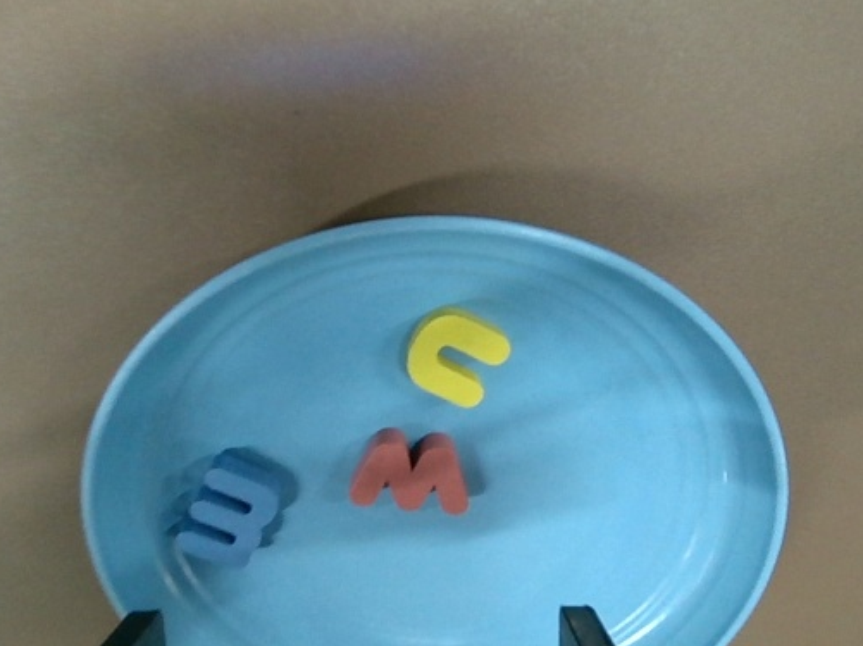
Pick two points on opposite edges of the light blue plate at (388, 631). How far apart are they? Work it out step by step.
Real span ≈ 19.1 cm
Edges: (83, 490), (786, 490)
Span in pixels = 786 − 83 = 703 px
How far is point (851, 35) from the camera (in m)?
0.149
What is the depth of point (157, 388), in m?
0.180
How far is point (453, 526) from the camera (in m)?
0.214
